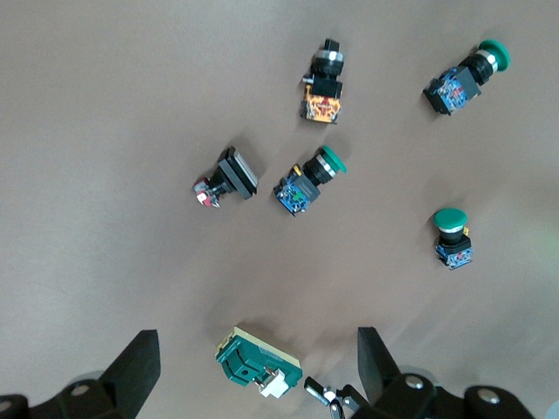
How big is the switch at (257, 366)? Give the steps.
Physical span ~ 12.3 cm
Edges: (218, 345), (294, 386)
Apparent span = sqrt((294 - 218)**2 + (386 - 345)**2) = 86 px
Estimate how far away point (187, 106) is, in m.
0.33
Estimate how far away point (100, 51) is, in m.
0.30
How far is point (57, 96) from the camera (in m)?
0.31
